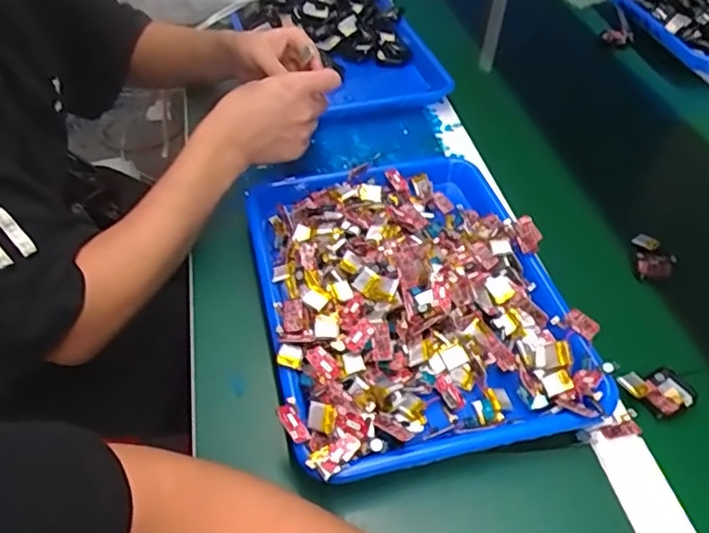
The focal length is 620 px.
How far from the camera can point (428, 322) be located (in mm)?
498

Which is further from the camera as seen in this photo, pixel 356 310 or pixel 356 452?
pixel 356 310

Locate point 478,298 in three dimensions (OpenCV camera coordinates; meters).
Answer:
(0.104, 0.027, 0.519)

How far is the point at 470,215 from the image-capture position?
0.624m

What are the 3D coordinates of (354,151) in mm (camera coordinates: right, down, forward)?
(0, -134, 720)

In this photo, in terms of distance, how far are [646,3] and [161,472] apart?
0.954m

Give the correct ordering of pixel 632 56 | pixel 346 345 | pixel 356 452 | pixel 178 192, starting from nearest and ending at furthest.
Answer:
pixel 356 452, pixel 346 345, pixel 178 192, pixel 632 56

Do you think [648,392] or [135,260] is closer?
[648,392]

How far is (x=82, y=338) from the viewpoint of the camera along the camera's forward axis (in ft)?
1.790

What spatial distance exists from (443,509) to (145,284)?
0.327 m

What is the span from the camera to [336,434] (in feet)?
1.418

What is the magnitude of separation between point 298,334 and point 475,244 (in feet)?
0.636

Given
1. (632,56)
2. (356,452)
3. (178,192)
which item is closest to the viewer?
(356,452)

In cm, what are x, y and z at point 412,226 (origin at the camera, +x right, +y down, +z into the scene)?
(5.3, -3.7, 56.7)

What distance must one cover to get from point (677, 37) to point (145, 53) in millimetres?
747

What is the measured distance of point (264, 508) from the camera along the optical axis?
0.367 metres

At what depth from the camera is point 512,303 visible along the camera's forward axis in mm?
534

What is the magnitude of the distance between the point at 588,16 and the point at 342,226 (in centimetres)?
83.0

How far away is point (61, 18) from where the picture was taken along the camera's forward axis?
68.0 cm

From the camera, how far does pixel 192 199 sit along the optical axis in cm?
56.3

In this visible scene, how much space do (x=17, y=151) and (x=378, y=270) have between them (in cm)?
31.2

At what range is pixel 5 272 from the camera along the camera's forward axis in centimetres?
48.2

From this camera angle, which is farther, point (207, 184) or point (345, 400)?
point (207, 184)
